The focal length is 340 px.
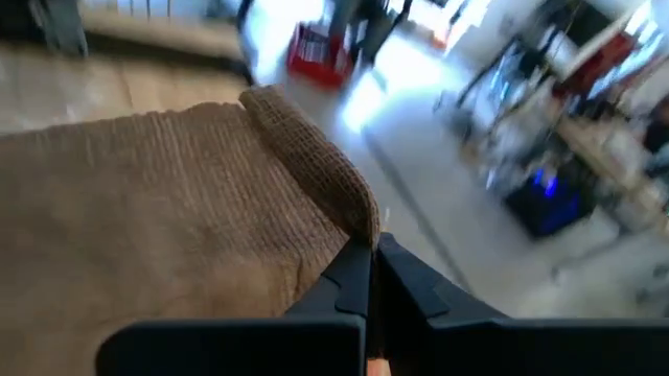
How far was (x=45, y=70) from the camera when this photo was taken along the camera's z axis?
0.50 meters

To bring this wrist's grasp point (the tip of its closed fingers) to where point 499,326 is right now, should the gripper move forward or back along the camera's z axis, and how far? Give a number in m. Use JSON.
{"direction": "back", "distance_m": 0.073}

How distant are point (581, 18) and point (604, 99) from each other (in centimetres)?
64.5

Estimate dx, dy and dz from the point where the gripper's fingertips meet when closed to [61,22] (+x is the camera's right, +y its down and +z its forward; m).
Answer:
(-0.447, -0.279, 0.414)

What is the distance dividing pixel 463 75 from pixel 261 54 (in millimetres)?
2757

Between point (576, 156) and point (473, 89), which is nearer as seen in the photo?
point (576, 156)

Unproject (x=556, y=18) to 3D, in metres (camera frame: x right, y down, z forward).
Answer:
(1.730, -1.370, 2.687)

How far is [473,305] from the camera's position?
6.2cm

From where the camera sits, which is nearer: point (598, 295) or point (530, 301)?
point (530, 301)

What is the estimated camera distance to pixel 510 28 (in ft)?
9.81

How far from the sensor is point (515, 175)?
310.2 cm

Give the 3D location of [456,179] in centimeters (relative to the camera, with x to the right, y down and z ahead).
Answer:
(96.9, -8.3, 283.6)

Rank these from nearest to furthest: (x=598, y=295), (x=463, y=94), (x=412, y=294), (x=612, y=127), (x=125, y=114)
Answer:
(x=412, y=294) < (x=125, y=114) < (x=612, y=127) < (x=598, y=295) < (x=463, y=94)

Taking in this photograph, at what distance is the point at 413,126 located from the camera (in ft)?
9.83

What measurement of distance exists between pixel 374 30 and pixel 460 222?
1833mm

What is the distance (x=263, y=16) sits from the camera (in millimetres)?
2788

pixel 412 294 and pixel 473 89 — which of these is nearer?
pixel 412 294

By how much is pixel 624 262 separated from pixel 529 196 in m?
1.81

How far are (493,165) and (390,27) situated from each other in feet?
5.29

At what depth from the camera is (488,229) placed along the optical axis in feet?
8.57

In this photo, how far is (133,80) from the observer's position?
576 millimetres

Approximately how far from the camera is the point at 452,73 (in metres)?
4.32

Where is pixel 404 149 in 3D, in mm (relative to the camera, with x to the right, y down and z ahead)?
(498, -308, 2665)

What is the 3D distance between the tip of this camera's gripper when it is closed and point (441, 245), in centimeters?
218.2

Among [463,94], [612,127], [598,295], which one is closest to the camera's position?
[612,127]

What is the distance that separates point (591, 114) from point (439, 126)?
1.20 m

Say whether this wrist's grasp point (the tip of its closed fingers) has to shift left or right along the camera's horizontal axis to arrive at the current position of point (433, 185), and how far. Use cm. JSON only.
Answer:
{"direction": "right", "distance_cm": 69.4}
